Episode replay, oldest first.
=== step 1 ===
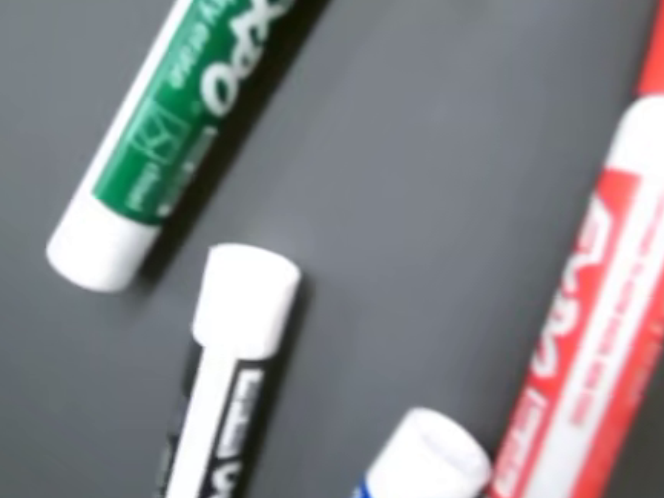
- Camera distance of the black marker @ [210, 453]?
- 11.2 cm
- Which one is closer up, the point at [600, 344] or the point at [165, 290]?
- The point at [600, 344]
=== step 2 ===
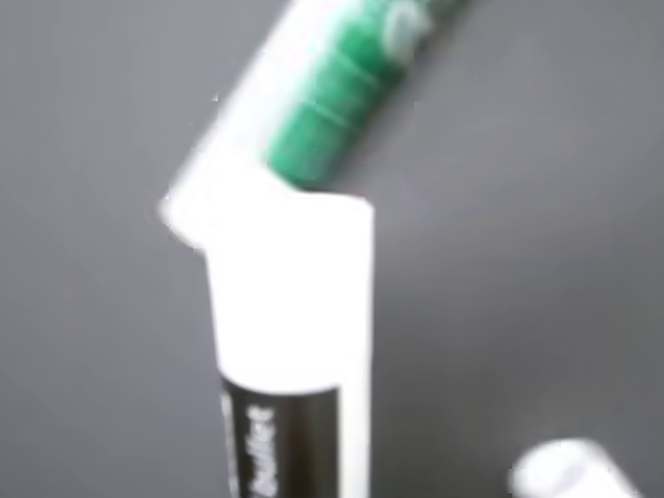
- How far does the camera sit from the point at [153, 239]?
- 14.0 cm
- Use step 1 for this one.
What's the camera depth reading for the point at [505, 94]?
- 10.0 cm
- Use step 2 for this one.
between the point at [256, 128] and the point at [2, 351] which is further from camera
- The point at [2, 351]
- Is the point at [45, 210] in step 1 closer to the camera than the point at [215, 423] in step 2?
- Yes
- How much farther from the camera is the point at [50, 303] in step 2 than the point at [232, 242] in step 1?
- 3.2 cm
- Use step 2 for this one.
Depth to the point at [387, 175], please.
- 12.3 cm
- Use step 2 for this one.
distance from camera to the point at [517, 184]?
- 11.8 cm
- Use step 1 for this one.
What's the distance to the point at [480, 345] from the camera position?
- 11.0 cm
